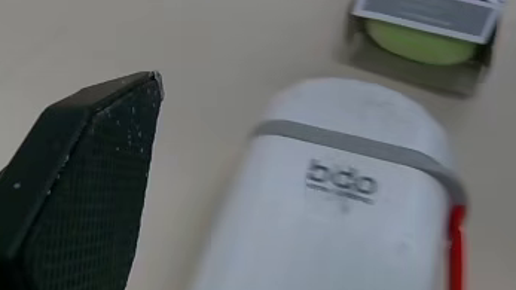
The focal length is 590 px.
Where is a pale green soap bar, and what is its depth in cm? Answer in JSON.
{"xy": [424, 39], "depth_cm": 25.0}
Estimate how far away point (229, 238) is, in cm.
15.1
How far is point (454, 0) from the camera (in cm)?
25.4
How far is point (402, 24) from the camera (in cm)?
24.9
